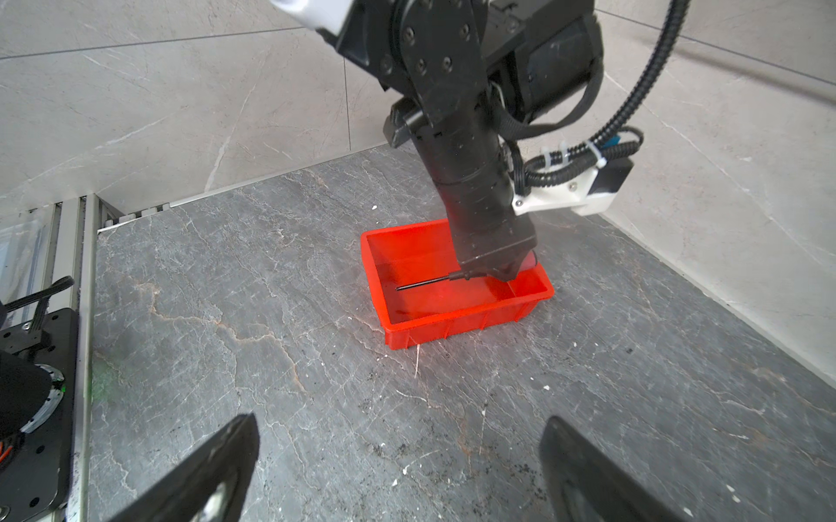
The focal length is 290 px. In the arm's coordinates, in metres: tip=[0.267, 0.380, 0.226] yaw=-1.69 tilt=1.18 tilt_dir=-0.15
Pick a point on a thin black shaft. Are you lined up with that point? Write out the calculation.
Thin black shaft: pixel (425, 283)
Spot straight below the gripper: (383, 491)
Gap right in the image ≈ 0.047 m
Gap up in the image ≈ 0.206 m
Image right, in the arm's axes = (cos(yaw), sin(yaw)) = (cos(-1.69), sin(-1.69)) = (-0.119, -0.993)
Image up, in the arm's axes = (-sin(yaw), cos(yaw)) = (0.993, -0.119)
Move = gap right × image right + gap up × image up = 0.047 × (-0.119, -0.993) + 0.206 × (0.993, -0.119) = (0.199, -0.071) m
Target = tip + move = (0.267, 0.380) + (0.199, -0.071) = (0.466, 0.309) m
Distance to move = √(0.199² + (-0.071)²) = 0.211 m
Lined up (within 0.02 m)? 0.211 ≥ 0.02, so no
